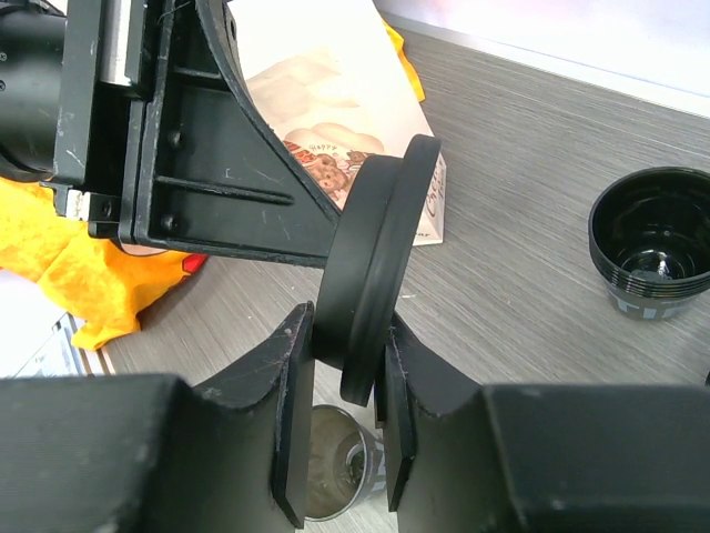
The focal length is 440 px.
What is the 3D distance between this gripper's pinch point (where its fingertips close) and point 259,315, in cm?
44.9

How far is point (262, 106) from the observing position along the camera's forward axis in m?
0.346

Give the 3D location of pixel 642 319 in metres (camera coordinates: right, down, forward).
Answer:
(0.249, 0.046, 0.375)

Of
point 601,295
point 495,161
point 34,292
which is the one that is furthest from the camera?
point 34,292

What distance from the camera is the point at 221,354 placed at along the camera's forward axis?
1.895 ft

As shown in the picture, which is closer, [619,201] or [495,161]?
[619,201]

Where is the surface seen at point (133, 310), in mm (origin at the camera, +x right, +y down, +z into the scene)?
(-319, 63, 617)

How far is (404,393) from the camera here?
81 mm

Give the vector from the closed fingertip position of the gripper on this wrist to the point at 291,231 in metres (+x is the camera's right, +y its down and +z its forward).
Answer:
(-0.022, -0.031, 0.015)

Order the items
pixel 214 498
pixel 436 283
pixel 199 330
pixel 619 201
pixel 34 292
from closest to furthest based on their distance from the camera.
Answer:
pixel 214 498, pixel 619 201, pixel 436 283, pixel 199 330, pixel 34 292

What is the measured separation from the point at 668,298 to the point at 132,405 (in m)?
0.349

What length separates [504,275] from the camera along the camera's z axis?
1.479 feet

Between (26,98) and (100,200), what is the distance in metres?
0.043

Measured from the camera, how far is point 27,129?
0.476 feet

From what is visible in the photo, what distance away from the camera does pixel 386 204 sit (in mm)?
113

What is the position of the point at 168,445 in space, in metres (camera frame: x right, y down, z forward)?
(-0.017, 0.016, 0.038)

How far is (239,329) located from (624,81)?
556mm

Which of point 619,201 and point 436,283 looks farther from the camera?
point 436,283

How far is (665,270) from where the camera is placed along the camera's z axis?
1.151 ft

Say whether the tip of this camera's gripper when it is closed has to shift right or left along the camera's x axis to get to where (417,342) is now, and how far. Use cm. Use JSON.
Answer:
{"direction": "right", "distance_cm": 1.8}

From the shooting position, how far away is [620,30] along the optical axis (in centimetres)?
46.8

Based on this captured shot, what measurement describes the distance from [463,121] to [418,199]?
0.498m

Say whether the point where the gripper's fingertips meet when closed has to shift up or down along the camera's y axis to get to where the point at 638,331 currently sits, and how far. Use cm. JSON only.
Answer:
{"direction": "down", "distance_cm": 3.9}

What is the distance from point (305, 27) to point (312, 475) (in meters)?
0.377

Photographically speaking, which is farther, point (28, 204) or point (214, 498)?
point (28, 204)

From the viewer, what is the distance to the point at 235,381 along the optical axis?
0.270ft

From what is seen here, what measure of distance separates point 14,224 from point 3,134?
19.08 inches
